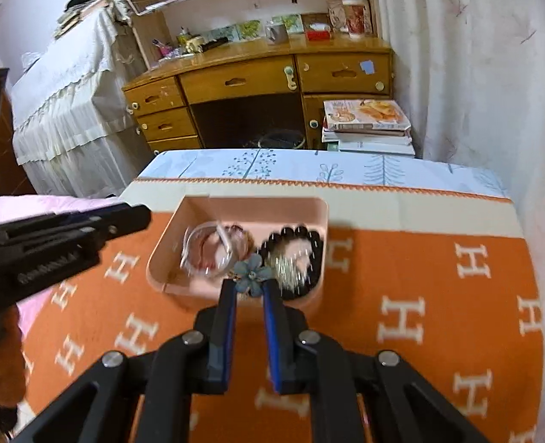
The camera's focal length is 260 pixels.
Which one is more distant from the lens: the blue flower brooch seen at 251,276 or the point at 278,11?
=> I think the point at 278,11.
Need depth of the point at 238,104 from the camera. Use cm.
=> I'd estimate 132.7 cm.
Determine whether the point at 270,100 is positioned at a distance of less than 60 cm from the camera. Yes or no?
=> no
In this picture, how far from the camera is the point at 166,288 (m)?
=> About 0.228 m.
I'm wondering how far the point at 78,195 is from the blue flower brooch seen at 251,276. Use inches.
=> Somewhere around 76.0 in.
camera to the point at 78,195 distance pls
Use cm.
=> Its depth is about 148.6 cm.
